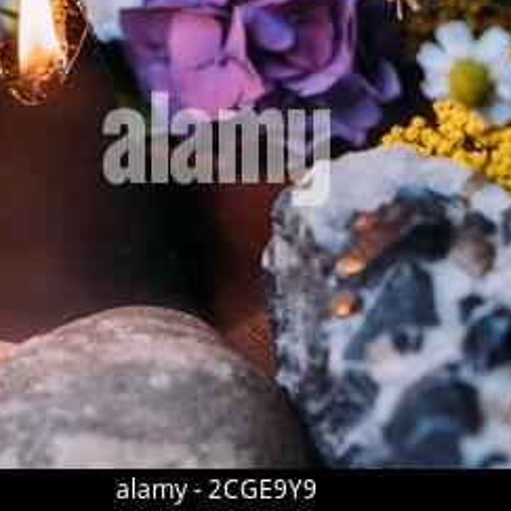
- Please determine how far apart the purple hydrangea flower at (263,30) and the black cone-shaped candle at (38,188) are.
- Around 8.0 centimetres.
